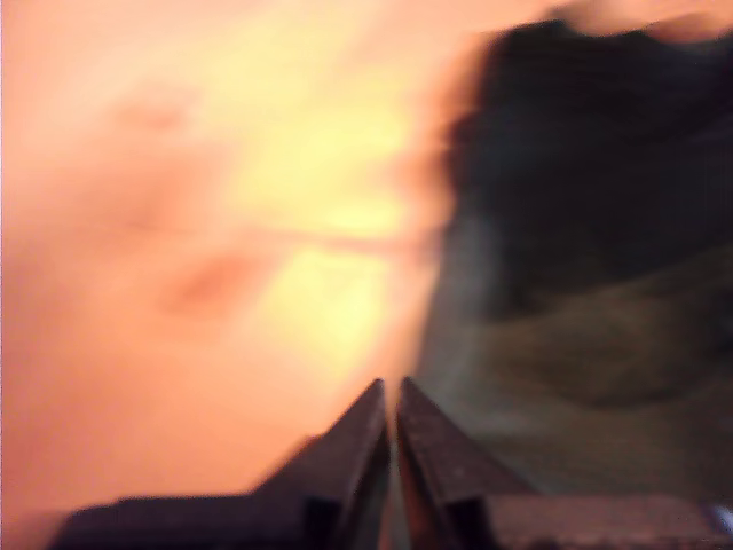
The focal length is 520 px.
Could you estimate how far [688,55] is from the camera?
245 mm

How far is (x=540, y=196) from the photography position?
0.23 metres

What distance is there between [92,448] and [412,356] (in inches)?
5.16

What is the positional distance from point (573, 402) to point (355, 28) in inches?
7.81

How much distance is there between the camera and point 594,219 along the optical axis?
22.8 centimetres

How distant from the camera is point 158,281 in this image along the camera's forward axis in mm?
221

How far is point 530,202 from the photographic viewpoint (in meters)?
0.23

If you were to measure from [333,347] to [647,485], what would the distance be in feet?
0.45

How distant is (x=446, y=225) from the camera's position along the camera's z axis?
0.744ft

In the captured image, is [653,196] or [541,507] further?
[653,196]

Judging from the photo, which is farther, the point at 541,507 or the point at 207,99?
the point at 207,99

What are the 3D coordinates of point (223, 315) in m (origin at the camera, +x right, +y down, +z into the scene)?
(-0.065, 0.013, 0.217)

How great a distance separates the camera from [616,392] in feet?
0.71

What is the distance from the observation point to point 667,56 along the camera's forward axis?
24.6cm

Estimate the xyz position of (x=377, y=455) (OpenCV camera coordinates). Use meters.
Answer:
(0.000, 0.035, 0.106)

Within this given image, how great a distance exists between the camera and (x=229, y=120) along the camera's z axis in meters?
0.24

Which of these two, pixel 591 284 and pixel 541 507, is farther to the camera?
pixel 591 284

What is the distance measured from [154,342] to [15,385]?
0.06 meters

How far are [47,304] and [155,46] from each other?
131 mm

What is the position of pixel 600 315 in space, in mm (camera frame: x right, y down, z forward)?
(95, 13, 223)

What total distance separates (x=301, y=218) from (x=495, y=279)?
0.09 m
